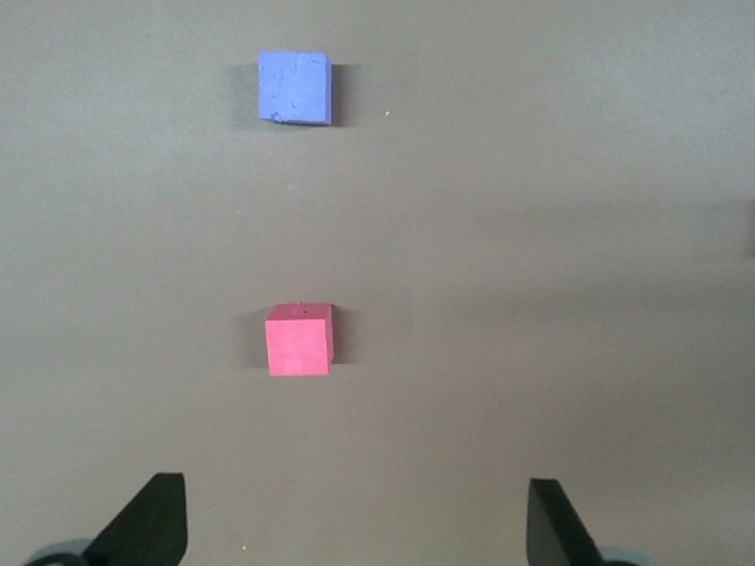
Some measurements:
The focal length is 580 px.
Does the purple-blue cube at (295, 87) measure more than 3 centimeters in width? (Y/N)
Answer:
Y.
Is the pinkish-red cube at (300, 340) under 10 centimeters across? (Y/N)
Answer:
Y.
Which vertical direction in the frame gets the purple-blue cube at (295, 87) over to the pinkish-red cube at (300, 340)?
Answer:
Down.
